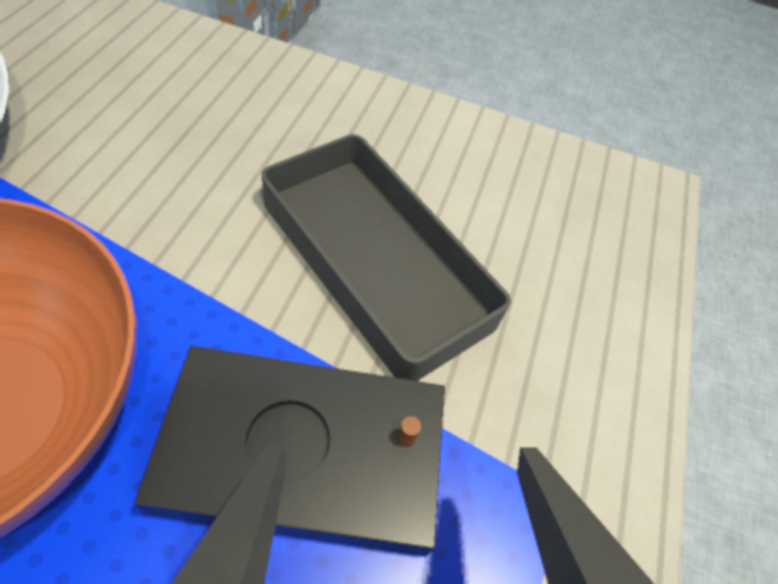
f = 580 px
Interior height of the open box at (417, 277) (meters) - 0.02 meters
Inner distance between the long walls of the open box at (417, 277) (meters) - 0.06 meters
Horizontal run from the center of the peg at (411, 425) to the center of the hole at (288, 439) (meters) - 0.05 meters
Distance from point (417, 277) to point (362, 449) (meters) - 0.10 meters
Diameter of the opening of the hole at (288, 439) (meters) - 0.03 meters
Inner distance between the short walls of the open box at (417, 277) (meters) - 0.13 meters
